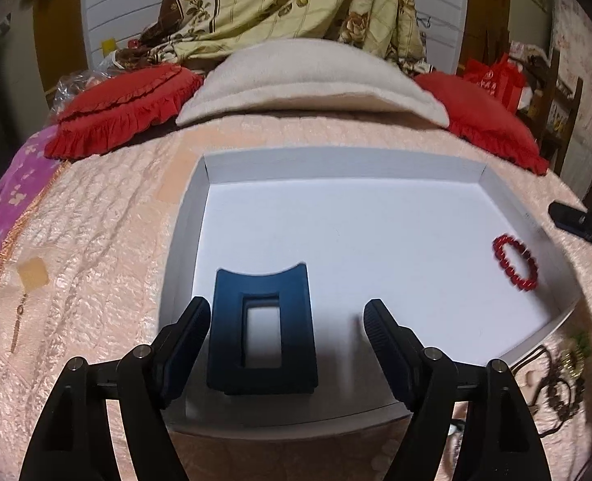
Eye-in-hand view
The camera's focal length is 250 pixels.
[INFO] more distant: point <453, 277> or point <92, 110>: point <92, 110>
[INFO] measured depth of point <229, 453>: 3 inches
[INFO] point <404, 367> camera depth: 3 inches
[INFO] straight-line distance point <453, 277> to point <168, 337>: 7 inches
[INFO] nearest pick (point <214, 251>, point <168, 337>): point <168, 337>
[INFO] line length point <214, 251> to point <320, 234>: 3 inches
